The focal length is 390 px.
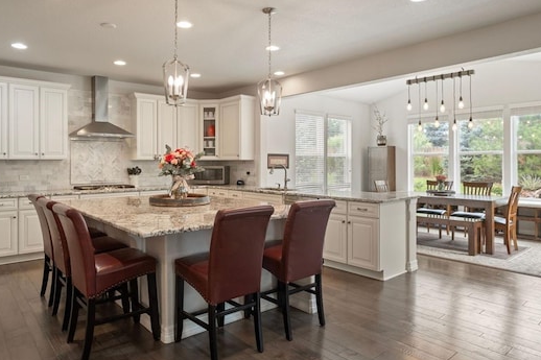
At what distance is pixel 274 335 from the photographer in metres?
2.91

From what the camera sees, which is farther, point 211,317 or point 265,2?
point 265,2

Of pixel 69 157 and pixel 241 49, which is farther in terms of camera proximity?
pixel 69 157

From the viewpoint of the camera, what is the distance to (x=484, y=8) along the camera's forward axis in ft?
11.3

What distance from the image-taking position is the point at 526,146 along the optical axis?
702 cm

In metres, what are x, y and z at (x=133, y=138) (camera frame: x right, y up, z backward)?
(-2.27, 0.69, -6.26)

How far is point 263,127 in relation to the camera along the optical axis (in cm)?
656

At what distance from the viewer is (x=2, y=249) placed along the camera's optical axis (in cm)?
477

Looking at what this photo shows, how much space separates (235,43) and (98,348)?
3334 mm

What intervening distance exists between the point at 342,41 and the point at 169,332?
3.44 m

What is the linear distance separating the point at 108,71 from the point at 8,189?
219cm

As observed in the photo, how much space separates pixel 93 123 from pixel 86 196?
114 centimetres

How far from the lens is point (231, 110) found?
663cm

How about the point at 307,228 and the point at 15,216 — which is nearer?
the point at 307,228

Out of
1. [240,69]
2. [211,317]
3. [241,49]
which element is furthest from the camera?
[240,69]

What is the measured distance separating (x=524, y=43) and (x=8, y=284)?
18.7 feet

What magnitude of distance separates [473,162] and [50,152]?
7.46 metres

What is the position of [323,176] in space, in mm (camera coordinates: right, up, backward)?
(1062, 66, -7880)

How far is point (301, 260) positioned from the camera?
2944 mm

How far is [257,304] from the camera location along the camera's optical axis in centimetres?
261

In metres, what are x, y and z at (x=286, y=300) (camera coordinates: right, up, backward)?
(0.12, -0.88, -2.87)

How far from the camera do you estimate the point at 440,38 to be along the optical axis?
424 cm

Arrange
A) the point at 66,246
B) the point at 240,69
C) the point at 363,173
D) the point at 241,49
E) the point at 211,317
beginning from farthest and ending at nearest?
the point at 363,173 > the point at 240,69 > the point at 241,49 > the point at 66,246 > the point at 211,317
